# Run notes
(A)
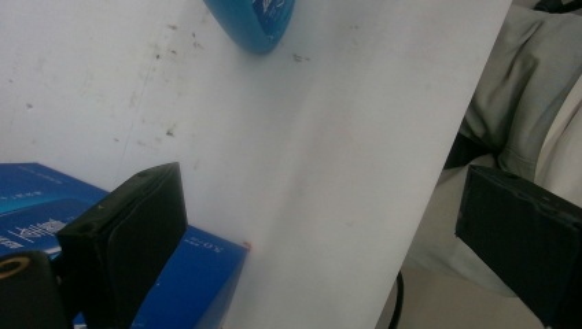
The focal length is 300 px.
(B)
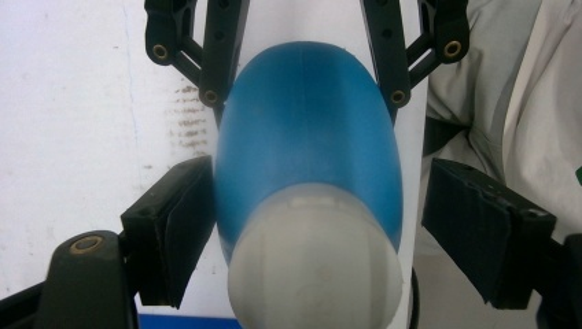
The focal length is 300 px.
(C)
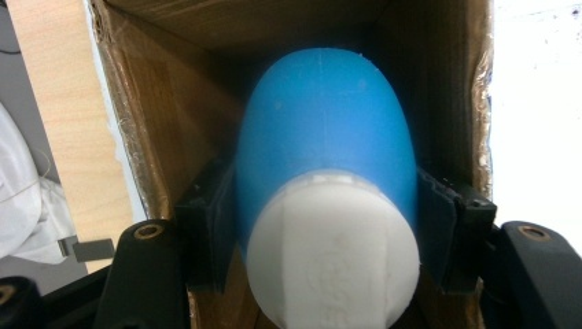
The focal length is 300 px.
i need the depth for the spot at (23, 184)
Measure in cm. 98.9 cm.
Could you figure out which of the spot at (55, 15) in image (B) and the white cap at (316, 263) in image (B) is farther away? The spot at (55, 15) in image (B).
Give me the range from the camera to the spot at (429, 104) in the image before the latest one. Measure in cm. 52.1 cm.
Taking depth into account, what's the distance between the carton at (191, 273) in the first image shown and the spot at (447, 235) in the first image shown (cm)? 33.3 cm.
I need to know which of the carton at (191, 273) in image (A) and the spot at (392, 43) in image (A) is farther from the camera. The spot at (392, 43) in image (A).
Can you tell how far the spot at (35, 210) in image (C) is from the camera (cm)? 99.4 cm.
